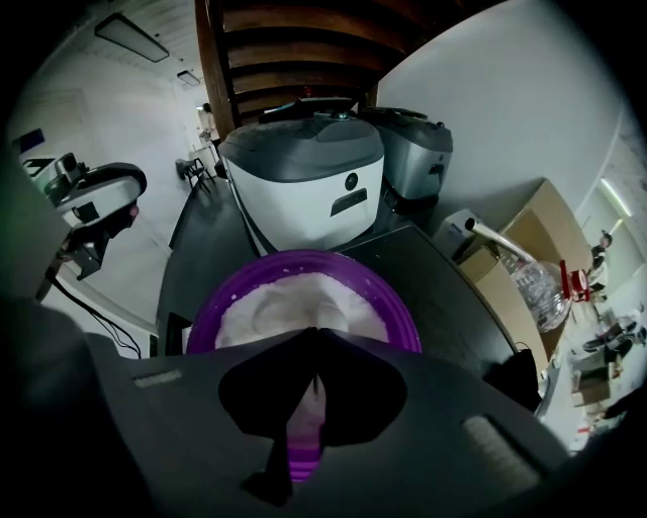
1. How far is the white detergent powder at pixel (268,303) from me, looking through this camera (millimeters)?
138 mm
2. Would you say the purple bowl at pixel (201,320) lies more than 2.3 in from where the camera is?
Yes
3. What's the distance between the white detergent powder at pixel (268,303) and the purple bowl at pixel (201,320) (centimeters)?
6.1 cm
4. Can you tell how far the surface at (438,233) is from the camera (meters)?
0.720 m
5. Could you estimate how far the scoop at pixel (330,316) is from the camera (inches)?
4.7 in
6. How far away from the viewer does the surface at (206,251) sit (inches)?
57.6 in
